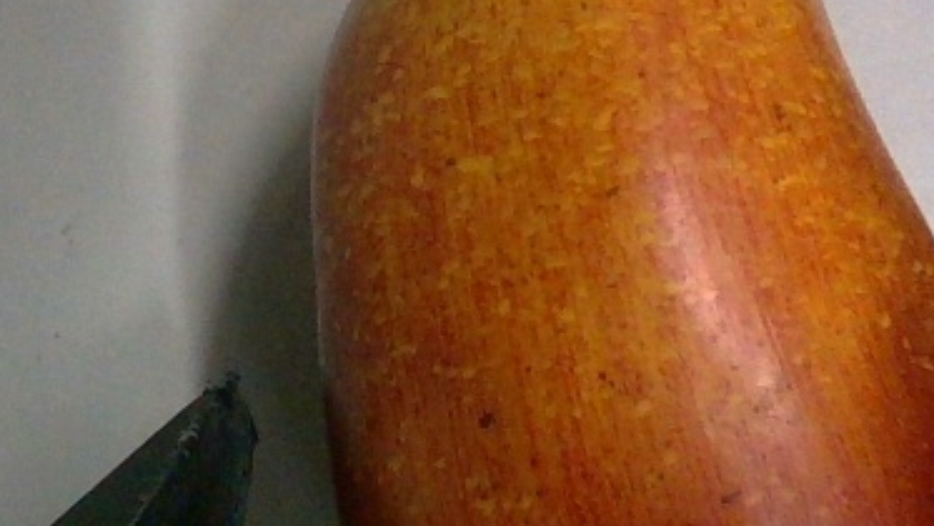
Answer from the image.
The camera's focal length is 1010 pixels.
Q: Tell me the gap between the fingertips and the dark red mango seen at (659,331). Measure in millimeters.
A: 32 millimeters
